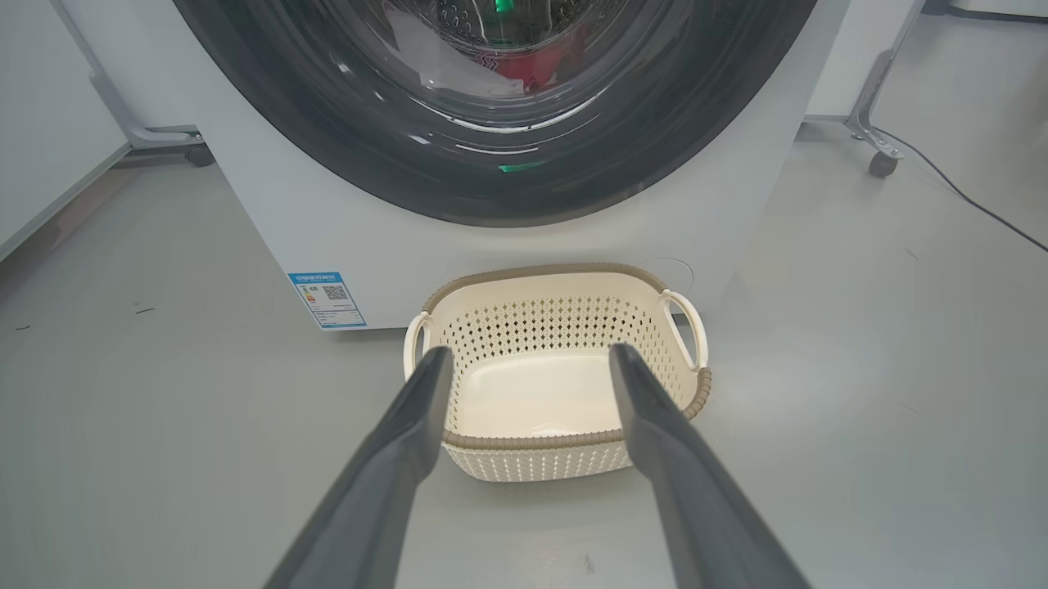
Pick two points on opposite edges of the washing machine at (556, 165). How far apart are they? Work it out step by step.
Physical size ≈ 45.7 cm
Edges: (219, 165), (781, 165)
Size in pixels = 781 - 219 = 562 px
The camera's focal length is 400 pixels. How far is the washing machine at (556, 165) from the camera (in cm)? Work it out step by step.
Distance from the camera = focal length * physical size / size in pixels = 400 * 45.7 / 562 = 32.5 cm
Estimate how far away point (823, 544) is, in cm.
34.6
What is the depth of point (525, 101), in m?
0.31
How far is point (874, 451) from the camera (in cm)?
40.3
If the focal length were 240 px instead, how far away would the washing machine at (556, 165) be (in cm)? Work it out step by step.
Distance from the camera = focal length * physical size / size in pixels = 240 * 45.7 / 562 = 19.5 cm
